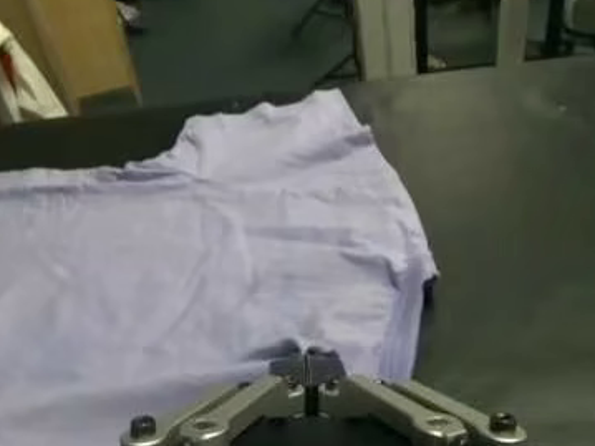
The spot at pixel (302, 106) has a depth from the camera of fifty-one centimetres.
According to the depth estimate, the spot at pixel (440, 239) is thirty-four centimetres from the camera.
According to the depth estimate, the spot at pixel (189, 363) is twenty-nine centimetres from the camera.
